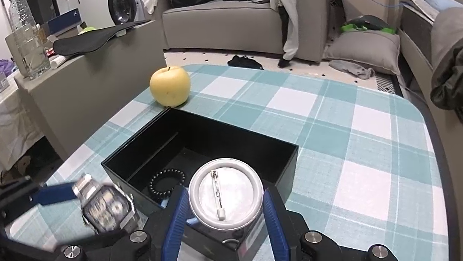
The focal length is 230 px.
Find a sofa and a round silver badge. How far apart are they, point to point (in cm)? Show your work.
Sofa: pixel (243, 24), depth ≈ 129.0 cm
Round silver badge: pixel (226, 195), depth ≈ 12.1 cm
Gap in the image plane ≈ 70.4 cm
Depth gap = 129.0 - 12.1 = 116.9 cm
Total distance = sqrt(gap in the image plane^2 + depth gap^2) = sqrt(70.4^2 + 116.9^2) = 136.5 cm
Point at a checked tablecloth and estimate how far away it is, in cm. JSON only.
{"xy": [362, 173], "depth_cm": 25.7}
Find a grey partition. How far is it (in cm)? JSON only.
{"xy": [90, 95], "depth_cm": 42.6}
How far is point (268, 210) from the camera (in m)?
0.103
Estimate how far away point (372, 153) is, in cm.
27.9
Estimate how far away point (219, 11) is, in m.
1.299
